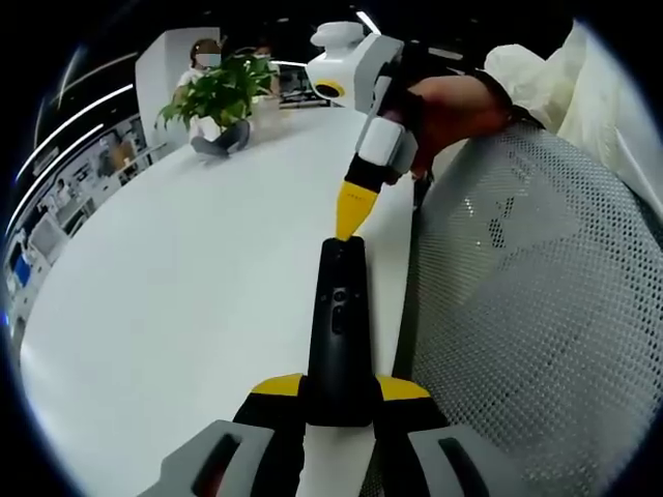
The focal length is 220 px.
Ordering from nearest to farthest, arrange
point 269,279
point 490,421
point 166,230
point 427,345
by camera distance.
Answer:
point 490,421 < point 427,345 < point 269,279 < point 166,230

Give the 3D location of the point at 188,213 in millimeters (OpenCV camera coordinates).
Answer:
(-243, -82, 273)

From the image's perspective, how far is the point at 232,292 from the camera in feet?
0.57

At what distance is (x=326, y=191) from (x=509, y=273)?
24.6 cm

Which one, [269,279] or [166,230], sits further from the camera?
[166,230]

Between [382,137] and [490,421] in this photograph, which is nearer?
[490,421]

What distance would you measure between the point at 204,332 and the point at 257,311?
5.0 cm

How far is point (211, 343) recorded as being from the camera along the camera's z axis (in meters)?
0.14

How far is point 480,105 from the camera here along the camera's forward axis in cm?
10.6

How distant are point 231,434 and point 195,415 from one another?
9.6cm

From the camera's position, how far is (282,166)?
1.211 feet

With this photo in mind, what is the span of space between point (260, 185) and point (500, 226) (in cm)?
32.4

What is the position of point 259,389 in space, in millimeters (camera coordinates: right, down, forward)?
(-36, 54, 80)

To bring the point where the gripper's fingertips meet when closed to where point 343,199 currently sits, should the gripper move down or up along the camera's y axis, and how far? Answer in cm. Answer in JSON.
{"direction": "up", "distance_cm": 9.6}

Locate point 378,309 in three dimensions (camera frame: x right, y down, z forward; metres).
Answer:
(0.027, 0.032, 0.161)

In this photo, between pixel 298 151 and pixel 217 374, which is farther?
pixel 298 151

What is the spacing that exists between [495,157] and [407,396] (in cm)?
18.8

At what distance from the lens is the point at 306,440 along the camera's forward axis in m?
0.10

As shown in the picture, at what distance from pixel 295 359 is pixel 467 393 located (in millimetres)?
113

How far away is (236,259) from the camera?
202mm

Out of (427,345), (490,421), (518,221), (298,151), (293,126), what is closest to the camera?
(490,421)

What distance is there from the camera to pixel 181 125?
165.9 cm

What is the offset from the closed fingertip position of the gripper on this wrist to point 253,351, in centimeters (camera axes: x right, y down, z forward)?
(-6.1, 1.0, 1.4)

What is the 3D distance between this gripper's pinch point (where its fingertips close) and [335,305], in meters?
0.03

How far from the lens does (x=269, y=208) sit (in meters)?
0.26

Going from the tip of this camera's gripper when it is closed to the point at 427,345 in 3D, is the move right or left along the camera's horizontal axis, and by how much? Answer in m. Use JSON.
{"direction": "right", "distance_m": 0.067}

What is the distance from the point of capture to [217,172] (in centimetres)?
38.4
